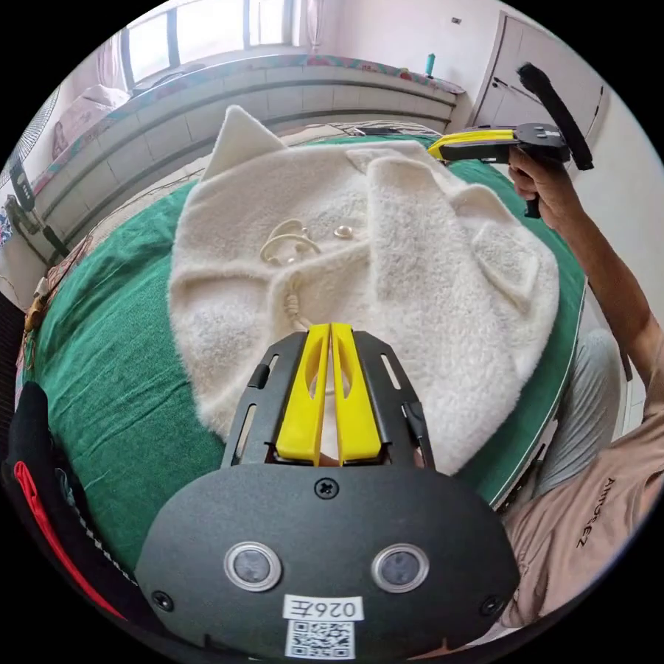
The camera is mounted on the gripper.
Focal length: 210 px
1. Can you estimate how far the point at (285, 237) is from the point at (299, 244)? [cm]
2 cm.
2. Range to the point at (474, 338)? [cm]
23 cm.
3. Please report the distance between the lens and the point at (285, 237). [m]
0.26 m.
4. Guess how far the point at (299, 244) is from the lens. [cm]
27 cm.
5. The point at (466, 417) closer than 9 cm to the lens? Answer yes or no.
No.
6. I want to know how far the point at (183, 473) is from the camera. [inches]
7 in.
